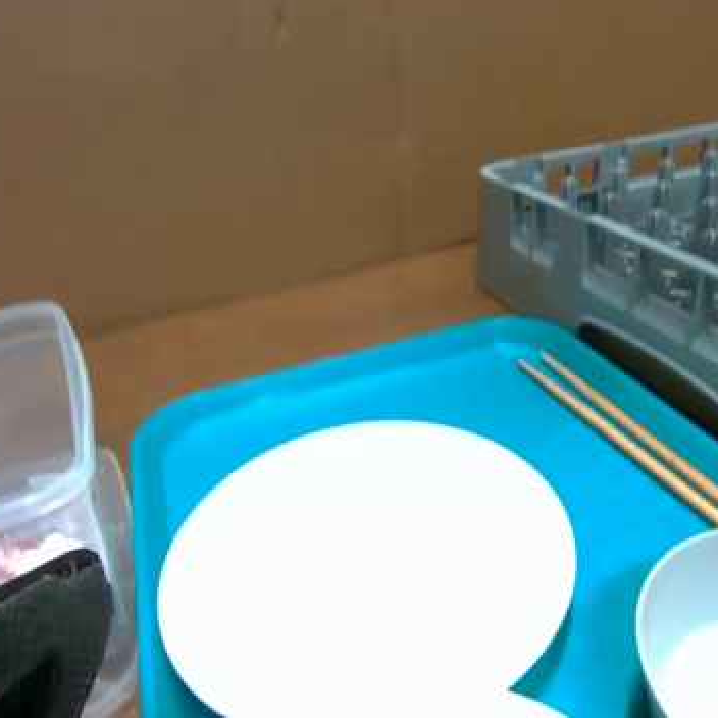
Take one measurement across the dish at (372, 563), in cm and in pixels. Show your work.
Actual span: about 18.3 cm
Edges: (160, 586), (572, 542)
Span in the image = sqrt((572 - 160)^2 + (586 - 542)^2) = 414 px
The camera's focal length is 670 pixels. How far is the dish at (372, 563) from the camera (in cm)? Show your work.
Distance from the camera = focal length * actual span / span in the image = 670 * 18.3 / 414 = 29.6 cm
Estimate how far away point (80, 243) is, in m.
0.54
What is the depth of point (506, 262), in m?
0.55
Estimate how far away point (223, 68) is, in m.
0.53
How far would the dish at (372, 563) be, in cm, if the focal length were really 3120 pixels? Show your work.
Distance from the camera = focal length * actual span / span in the image = 3120 * 18.3 / 414 = 137.9 cm
